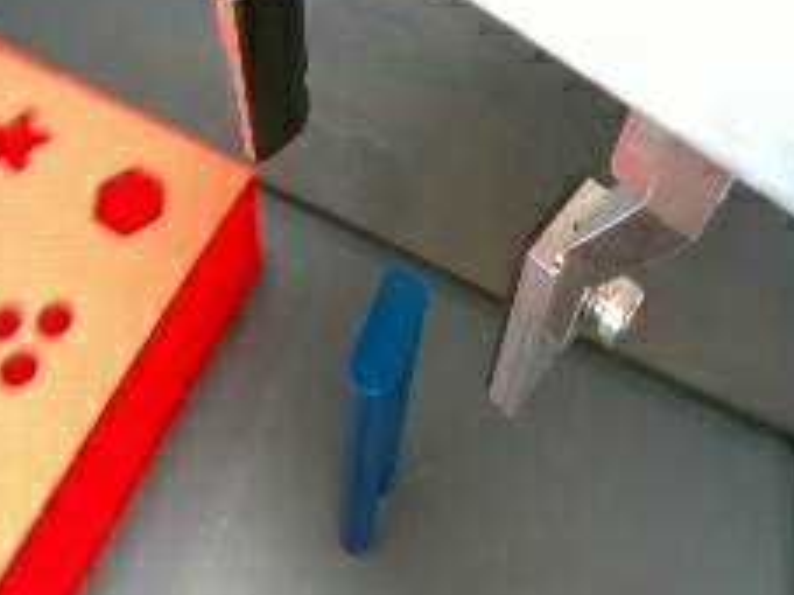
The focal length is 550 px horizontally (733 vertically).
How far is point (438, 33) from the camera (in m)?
0.288
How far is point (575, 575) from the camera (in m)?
0.240
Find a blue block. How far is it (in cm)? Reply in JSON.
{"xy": [383, 355], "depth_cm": 16.4}
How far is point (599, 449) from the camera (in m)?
0.269
